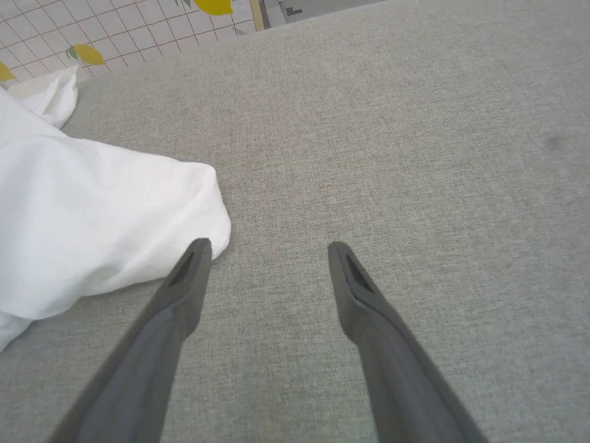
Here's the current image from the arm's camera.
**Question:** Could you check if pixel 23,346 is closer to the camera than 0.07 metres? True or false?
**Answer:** False

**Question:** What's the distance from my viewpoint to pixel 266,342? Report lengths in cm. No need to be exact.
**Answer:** 14 centimetres

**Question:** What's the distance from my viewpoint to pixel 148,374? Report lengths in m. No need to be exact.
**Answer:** 0.06 metres

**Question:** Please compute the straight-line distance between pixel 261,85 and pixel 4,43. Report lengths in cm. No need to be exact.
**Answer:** 83 centimetres

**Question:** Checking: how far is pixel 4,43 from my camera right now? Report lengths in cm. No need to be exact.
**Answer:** 62 centimetres

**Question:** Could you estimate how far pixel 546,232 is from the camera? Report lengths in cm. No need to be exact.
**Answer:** 16 centimetres

